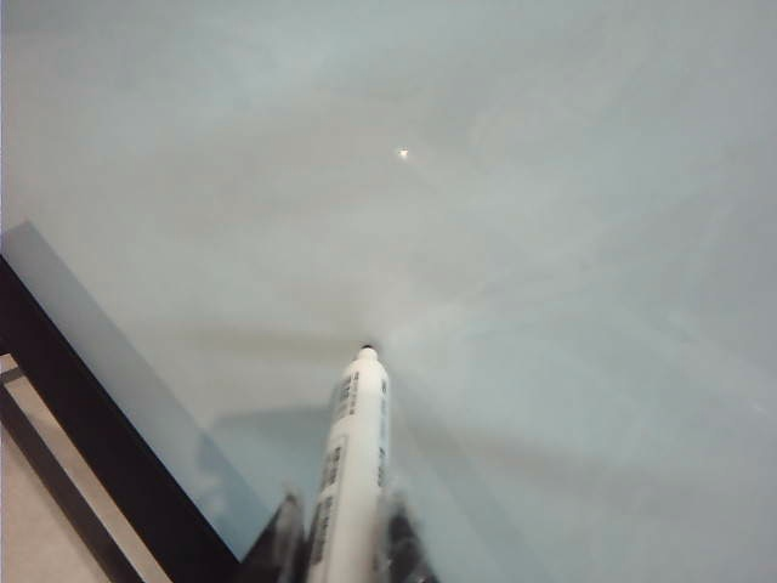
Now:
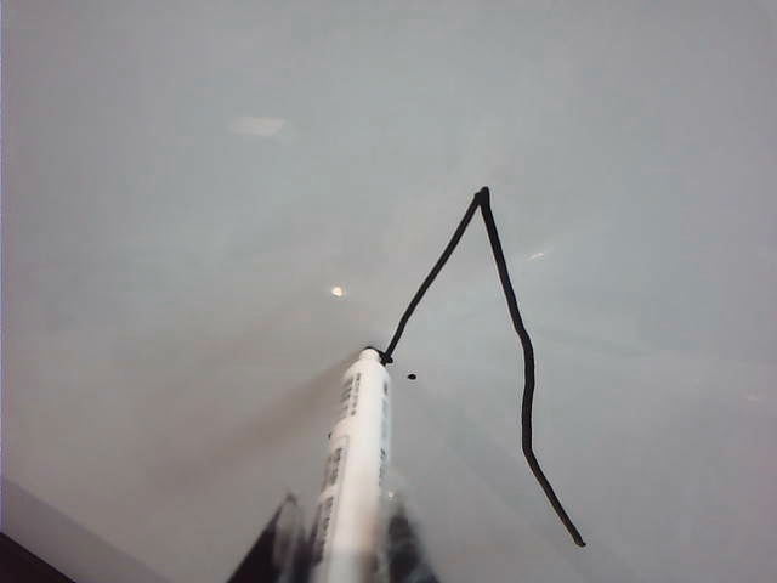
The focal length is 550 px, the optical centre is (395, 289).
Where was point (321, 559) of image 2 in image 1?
on the gripper
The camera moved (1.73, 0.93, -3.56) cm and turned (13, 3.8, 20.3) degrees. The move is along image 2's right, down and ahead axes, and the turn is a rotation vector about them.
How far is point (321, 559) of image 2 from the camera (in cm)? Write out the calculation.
Same point in image 1: it moves with the camera, so can't triangulate
Estimated depth ≈ 8.6 cm
